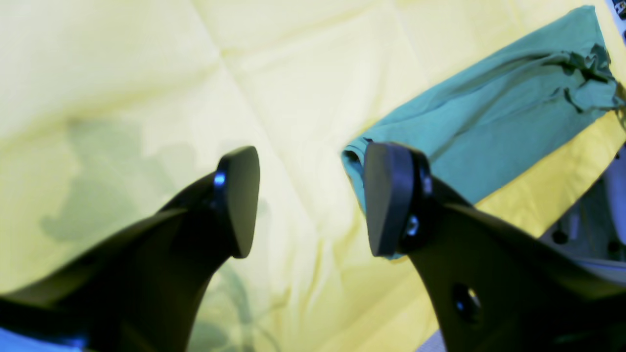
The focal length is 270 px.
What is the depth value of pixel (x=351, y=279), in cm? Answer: 29.5 cm.
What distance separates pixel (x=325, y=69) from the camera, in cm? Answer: 29.9 cm.
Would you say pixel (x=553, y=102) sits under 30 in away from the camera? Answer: Yes.
